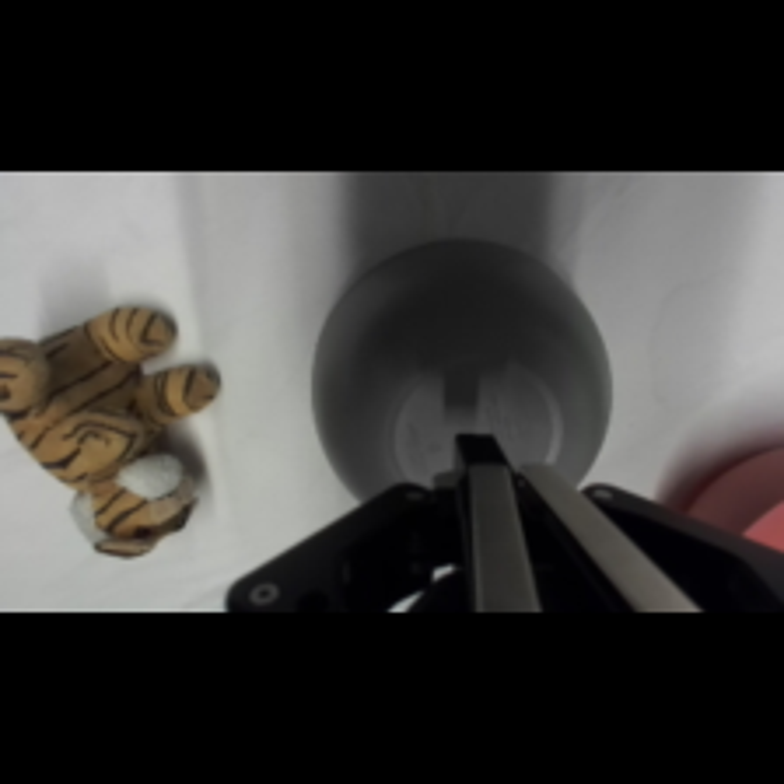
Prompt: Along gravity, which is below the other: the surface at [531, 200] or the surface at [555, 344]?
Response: the surface at [531, 200]

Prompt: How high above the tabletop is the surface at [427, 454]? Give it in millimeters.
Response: roughly 63 mm

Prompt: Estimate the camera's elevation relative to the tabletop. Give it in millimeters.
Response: roughly 249 mm

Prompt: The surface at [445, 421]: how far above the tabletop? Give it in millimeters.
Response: roughly 63 mm

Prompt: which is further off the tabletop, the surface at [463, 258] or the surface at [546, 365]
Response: the surface at [546, 365]

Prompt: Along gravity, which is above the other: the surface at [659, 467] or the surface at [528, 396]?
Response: the surface at [528, 396]

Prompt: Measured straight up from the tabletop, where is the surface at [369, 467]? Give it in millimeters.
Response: roughly 56 mm

